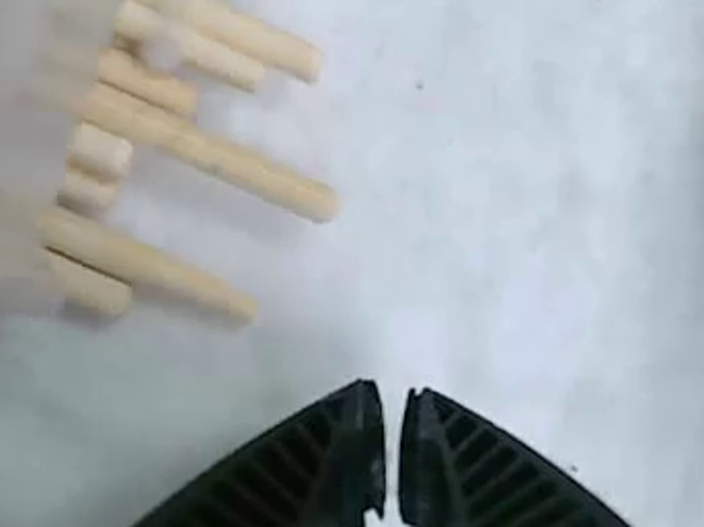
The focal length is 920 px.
The distance from the camera to the surface at (323, 298) comes out to 150 millimeters.
The distance from the camera to the surface at (553, 95) comes out to 158 millimeters.
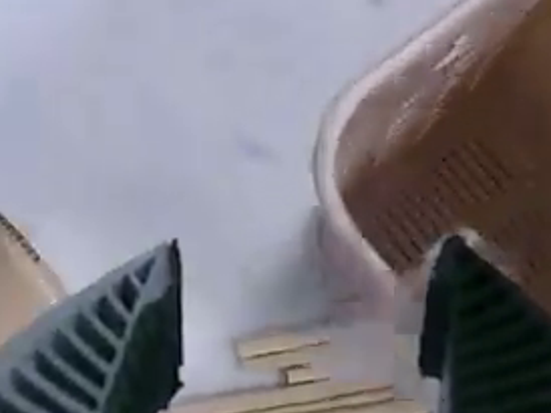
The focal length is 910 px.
The distance from the camera to the surface at (23, 383) comes out to 102 millimeters.
The distance from the camera to the surface at (489, 97) comes out to 288 millimeters.
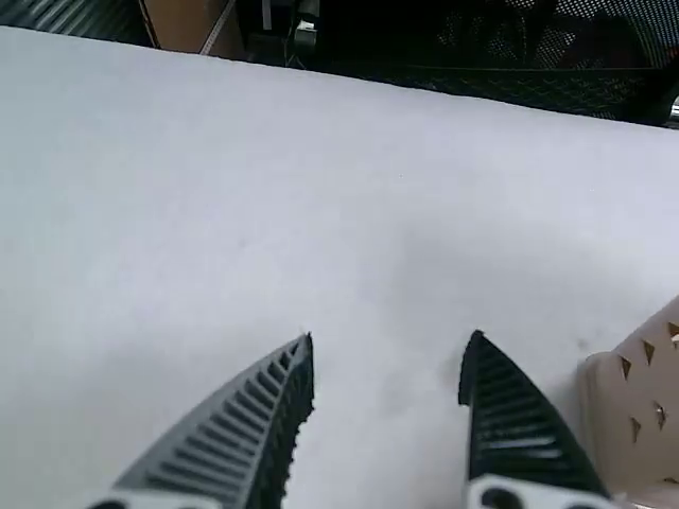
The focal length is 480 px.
The distance from the camera to the surface at (178, 490) comes out to 81 millimeters.
The distance from the camera to the surface at (121, 369) comes out to 212 millimeters.
